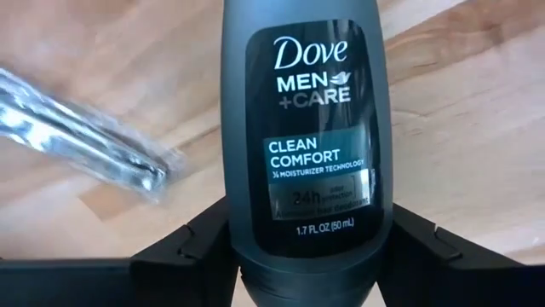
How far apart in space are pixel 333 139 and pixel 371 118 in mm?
11

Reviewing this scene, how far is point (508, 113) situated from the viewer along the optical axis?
87mm

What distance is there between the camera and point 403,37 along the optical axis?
3.12 inches

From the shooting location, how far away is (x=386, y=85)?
0.066 metres

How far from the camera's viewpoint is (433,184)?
0.102m

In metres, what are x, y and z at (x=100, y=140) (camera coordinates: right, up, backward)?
(-0.068, 0.006, -0.107)

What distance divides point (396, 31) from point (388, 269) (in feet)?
0.221

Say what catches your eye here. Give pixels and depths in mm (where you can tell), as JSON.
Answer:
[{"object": "clear sachet", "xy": [81, 140]}, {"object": "dark grey Dove roll-on container", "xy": [307, 128], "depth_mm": 61}]

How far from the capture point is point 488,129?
0.294 feet

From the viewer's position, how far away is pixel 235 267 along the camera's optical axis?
0.087 meters

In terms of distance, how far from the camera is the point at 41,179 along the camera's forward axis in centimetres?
12.1

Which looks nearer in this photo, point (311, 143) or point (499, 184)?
point (311, 143)

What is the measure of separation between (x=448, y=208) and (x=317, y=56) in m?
0.087

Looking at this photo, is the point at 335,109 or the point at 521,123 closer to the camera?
the point at 335,109

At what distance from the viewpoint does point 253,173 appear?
0.064 m

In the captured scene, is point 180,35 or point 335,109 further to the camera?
point 180,35

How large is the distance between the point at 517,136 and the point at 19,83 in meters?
0.173

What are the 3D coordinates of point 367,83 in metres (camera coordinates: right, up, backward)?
(0.021, 0.016, -0.062)
